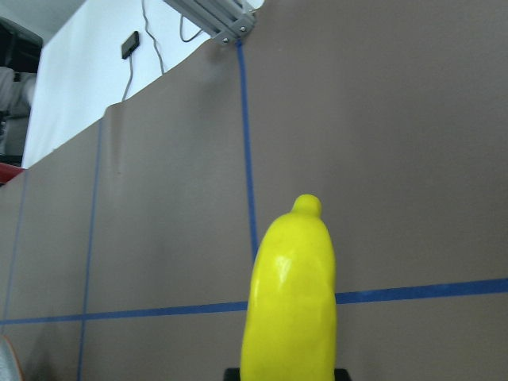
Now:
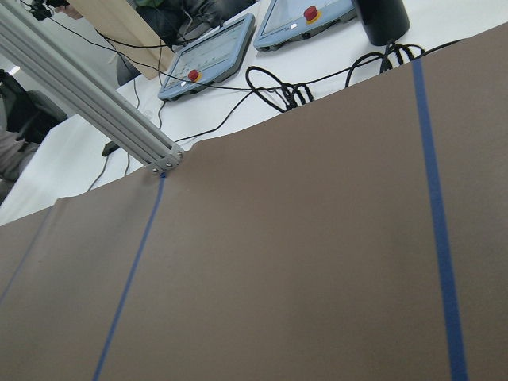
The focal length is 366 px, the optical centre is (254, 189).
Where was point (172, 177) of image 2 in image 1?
[251, 42]
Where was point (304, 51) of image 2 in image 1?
out of view
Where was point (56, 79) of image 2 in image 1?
out of view
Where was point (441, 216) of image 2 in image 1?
out of view
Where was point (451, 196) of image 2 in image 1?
out of view
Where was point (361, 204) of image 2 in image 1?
out of view
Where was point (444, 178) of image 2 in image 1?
out of view
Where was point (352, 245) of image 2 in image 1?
out of view
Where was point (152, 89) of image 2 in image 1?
out of view
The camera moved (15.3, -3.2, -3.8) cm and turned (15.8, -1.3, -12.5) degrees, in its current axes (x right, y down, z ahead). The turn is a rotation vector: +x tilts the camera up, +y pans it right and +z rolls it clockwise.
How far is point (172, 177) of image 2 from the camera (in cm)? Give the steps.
In image 1: (251, 42)
Lens distortion: small
Corrected for the turn = (251, 42) rotated by (-15.8, 1.3, 12.5) degrees = (278, 153)
Parallax in x = 278 − 172 = 106 px
Pixels from centre = 278 − 254 = 24 px
Depth = (focal length × move right − pixels from centre × move ahead) ÷ parallax = (366 × 15.3 − 24 × (-3.8)) ÷ 106 = (5599.8 − (-91.2)) ÷ 106 = 5691 ÷ 106 = 53.7 cm
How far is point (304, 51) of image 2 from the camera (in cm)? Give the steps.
In image 1: out of view, so can't triangulate
Depth by eye ≈ 71.4 cm
